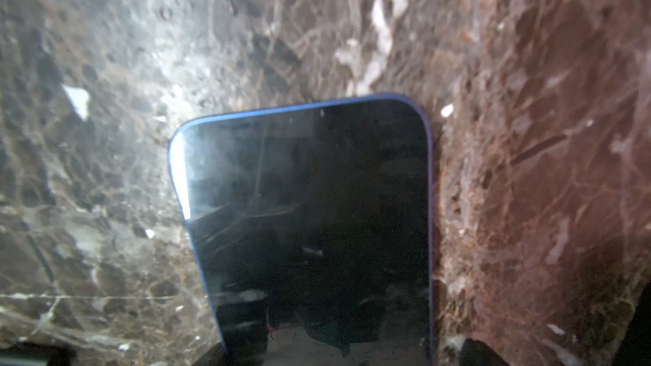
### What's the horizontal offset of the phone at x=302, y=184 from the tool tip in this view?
It's 1.3 centimetres to the left.

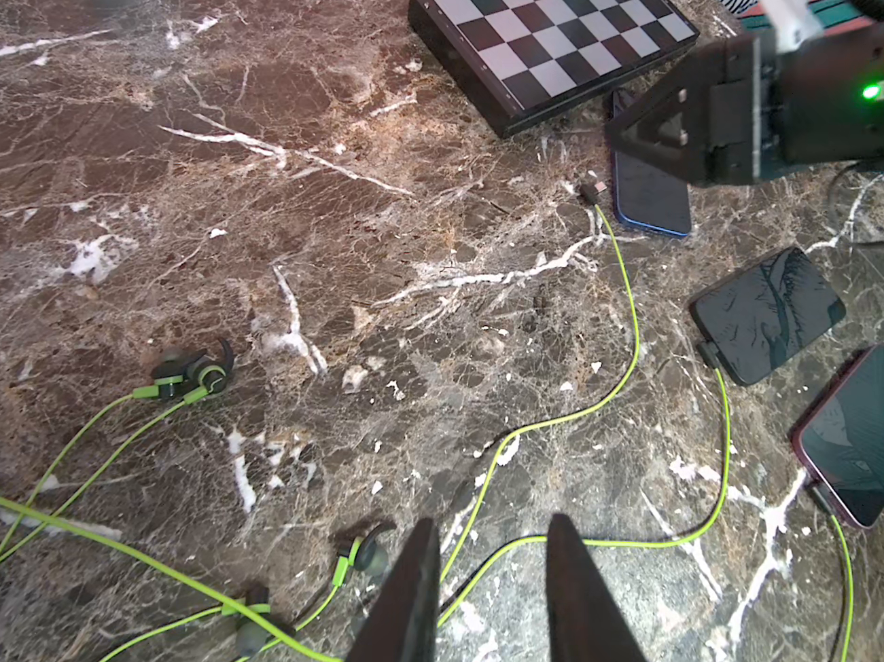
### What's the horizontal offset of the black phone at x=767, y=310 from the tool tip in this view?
It's 22.9 centimetres to the right.

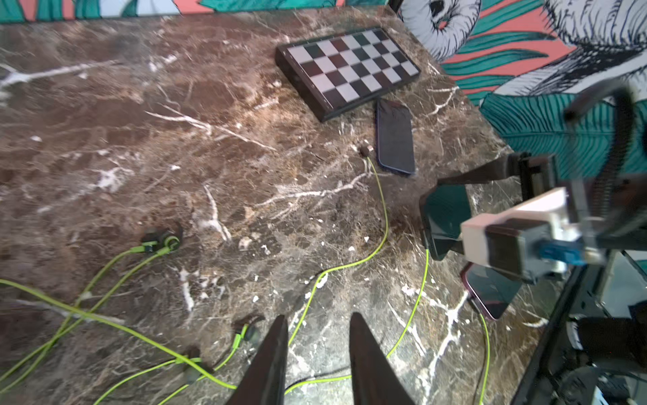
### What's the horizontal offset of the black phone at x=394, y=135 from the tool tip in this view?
It's 13.9 centimetres to the right.

